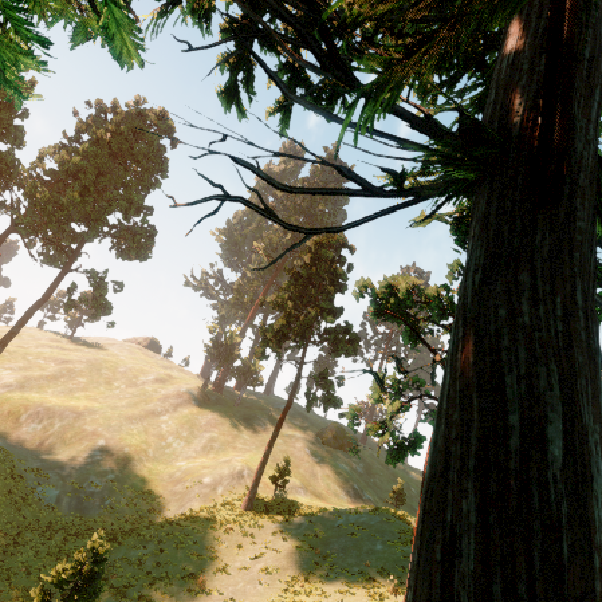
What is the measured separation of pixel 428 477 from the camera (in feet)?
12.5

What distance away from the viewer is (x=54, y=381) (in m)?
48.6

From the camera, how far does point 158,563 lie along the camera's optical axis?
24.5 m

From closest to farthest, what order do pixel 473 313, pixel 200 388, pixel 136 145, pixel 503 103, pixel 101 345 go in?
pixel 473 313, pixel 503 103, pixel 136 145, pixel 200 388, pixel 101 345

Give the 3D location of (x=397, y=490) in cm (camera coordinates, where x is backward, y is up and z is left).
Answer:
(-4332, -1897, -963)

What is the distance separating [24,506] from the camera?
1126 inches

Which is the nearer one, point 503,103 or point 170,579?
point 503,103

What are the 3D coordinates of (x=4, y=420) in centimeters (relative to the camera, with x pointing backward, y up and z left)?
(-3857, -1086, 2694)

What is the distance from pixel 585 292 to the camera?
12.9 ft

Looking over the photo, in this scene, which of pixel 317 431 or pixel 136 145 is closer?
pixel 136 145

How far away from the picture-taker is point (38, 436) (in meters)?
38.3

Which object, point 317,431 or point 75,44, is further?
point 317,431

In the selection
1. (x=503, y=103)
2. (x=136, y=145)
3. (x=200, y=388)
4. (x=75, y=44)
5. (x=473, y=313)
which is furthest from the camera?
(x=200, y=388)

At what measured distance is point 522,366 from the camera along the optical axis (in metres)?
3.59

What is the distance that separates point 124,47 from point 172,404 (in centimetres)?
5314

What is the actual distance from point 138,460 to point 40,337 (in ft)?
130

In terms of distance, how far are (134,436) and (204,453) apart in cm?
698

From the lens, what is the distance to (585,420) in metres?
3.40

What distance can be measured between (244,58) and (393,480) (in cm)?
5428

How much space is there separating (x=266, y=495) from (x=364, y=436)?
37367 mm

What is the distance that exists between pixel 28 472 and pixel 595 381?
37.3 m

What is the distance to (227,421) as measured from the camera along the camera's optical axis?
50767 mm

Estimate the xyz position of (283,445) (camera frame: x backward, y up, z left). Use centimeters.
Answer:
(-5060, -1707, 210)
